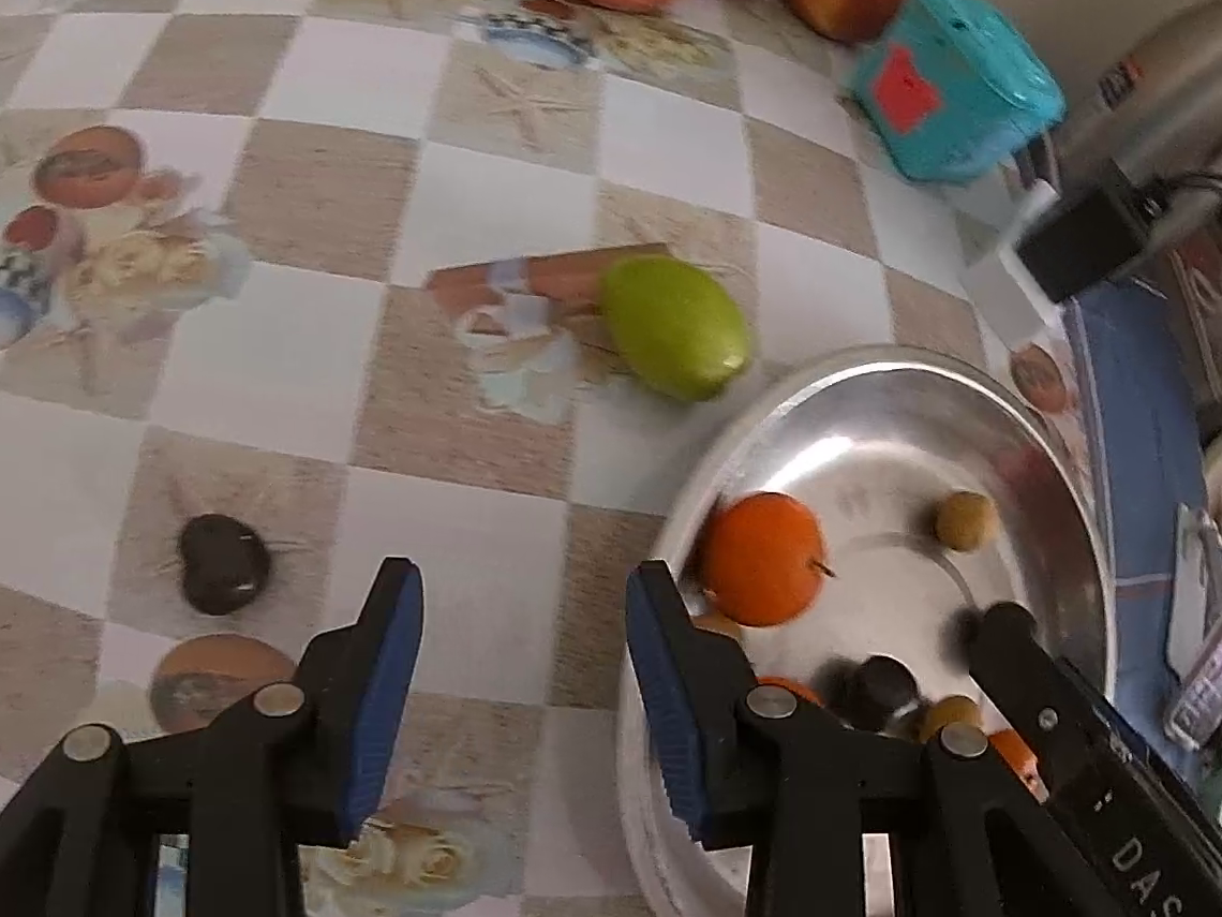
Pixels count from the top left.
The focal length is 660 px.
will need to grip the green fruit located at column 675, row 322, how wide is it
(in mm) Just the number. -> 49
